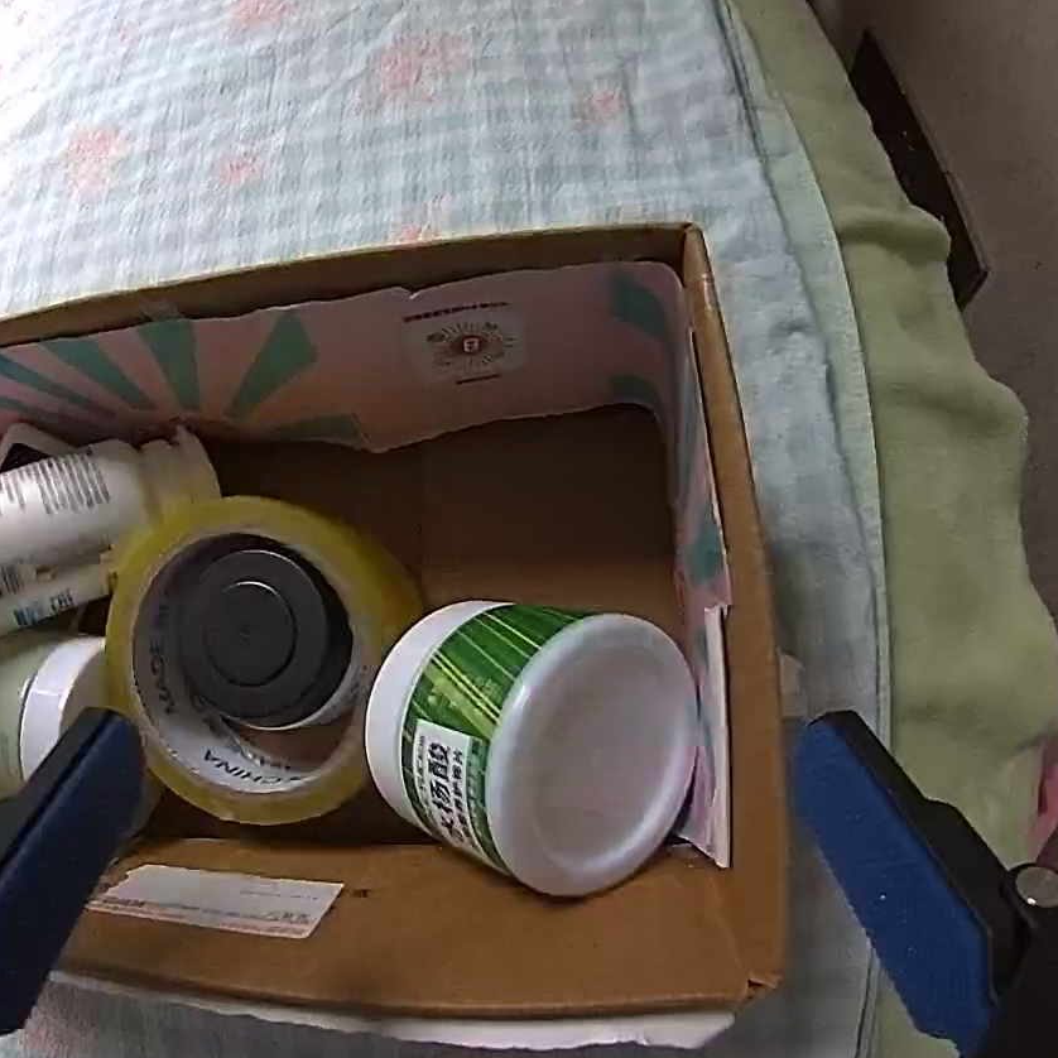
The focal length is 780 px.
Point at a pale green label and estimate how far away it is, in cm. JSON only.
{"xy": [472, 669], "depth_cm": 17.5}
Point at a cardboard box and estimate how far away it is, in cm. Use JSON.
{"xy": [549, 509], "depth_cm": 24.8}
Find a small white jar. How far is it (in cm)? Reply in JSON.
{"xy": [535, 737], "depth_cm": 16.5}
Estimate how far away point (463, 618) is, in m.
0.195
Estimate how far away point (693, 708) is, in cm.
18.8
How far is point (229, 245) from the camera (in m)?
0.306
